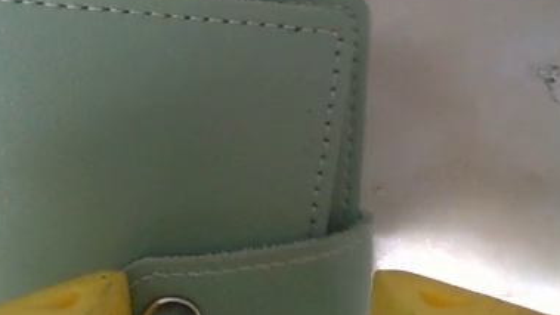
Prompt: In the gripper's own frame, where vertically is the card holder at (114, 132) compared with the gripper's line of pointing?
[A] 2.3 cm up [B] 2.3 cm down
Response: [A] 2.3 cm up

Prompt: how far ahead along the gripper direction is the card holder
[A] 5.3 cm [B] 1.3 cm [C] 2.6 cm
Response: [B] 1.3 cm

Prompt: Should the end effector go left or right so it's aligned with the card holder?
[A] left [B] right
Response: [A] left

